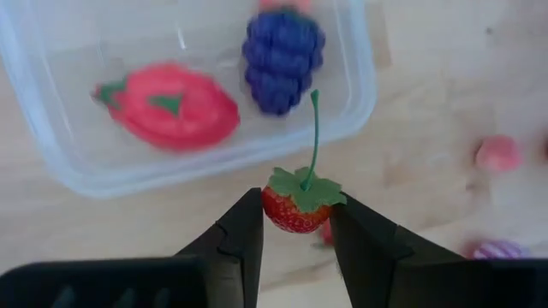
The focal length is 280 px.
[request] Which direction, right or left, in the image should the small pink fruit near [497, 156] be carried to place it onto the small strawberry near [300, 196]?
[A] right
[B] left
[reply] [B] left
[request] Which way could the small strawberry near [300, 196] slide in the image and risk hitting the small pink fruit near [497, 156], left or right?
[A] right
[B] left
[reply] [A] right
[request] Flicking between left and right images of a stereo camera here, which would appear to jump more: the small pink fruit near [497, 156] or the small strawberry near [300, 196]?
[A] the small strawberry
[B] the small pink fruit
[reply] [A] the small strawberry
